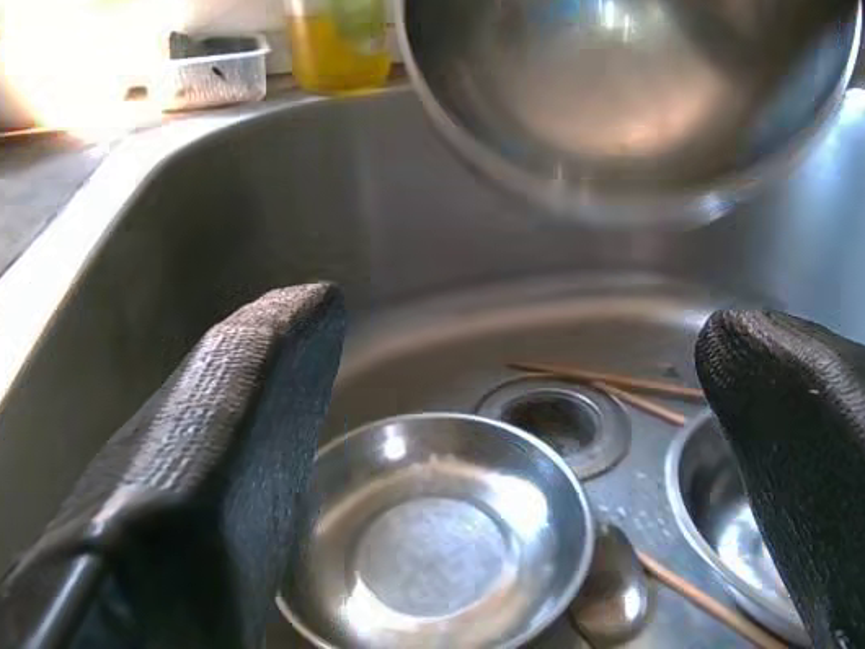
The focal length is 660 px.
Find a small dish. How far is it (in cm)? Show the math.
Location: (434, 535)
Edge pixels: (312, 531), (593, 531)
Apparent size = 593 - 312 = 281 px
Physical size ≈ 14.8 cm
Distance from the camera = focal length · physical size / apparent size = 660 · 14.8 / 281 = 34.8 cm
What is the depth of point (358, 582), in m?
0.339
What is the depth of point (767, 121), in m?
0.237
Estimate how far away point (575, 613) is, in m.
0.323
